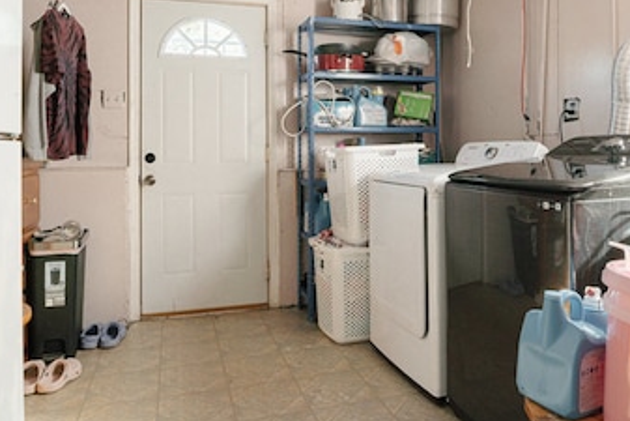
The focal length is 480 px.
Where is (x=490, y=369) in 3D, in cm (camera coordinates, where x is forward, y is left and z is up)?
(181, -64, -56)

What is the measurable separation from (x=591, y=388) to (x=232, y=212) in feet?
8.60

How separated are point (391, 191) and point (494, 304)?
800mm

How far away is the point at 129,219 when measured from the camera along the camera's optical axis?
10.6ft

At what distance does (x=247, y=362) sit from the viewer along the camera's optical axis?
8.91 ft

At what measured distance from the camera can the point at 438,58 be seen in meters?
3.20

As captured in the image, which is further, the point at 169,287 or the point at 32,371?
the point at 169,287

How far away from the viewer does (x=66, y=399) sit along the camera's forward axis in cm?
239

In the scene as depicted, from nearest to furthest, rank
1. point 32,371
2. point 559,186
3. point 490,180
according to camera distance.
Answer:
point 559,186 → point 490,180 → point 32,371

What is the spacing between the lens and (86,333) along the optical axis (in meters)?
3.08

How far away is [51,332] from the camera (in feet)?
8.92

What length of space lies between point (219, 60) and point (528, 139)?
2.09 metres

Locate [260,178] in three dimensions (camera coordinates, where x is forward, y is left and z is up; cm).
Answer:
(345, 38, 25)

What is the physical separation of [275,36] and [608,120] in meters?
2.18

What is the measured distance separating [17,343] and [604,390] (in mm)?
1520

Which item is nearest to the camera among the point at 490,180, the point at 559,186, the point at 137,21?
the point at 559,186

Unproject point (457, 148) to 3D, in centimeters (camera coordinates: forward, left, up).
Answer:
(359, -110, 49)

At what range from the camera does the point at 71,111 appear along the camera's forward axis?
2713 mm

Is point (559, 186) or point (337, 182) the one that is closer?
point (559, 186)

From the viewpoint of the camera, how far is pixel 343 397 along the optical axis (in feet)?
7.61

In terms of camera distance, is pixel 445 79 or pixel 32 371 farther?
pixel 445 79

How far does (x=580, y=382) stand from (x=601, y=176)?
0.65m

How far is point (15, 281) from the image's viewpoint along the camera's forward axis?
141 centimetres
